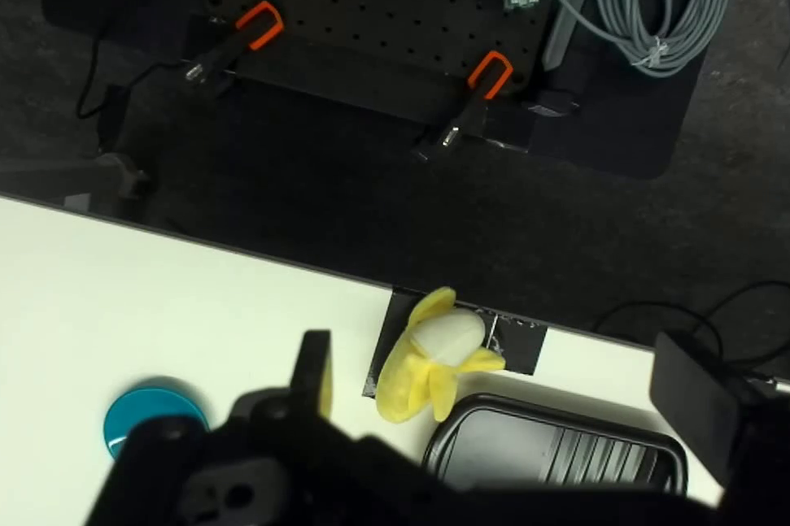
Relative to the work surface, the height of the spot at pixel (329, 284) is 0.0 inches.
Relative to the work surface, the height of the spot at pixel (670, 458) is 0.7 inches.
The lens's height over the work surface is 21.3 inches.
